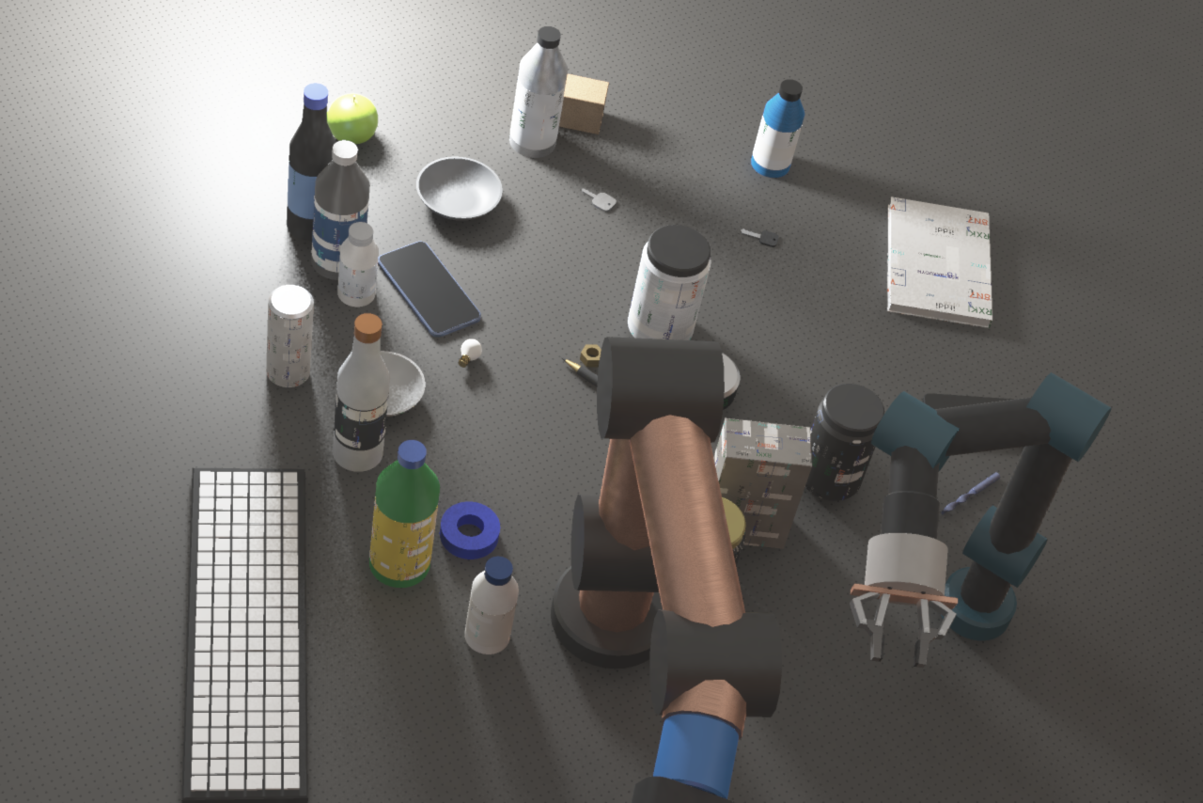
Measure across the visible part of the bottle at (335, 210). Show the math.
Actual span ~ 6.5 cm
Edge pixels: (314, 209), (368, 212)
Span in the image = sqrt((368 - 314)**2 + (212 - 209)**2) = 54 px
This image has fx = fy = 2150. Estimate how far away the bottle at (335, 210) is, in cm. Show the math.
Depth = focal length * actual span / span in the image = 2150 * 6.5 / 54 = 258.8 cm
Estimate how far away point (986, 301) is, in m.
2.84
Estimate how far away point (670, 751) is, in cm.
207.2
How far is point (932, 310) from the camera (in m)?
2.82
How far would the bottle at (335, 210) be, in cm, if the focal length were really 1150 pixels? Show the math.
Depth = focal length * actual span / span in the image = 1150 * 6.5 / 54 = 138.4 cm
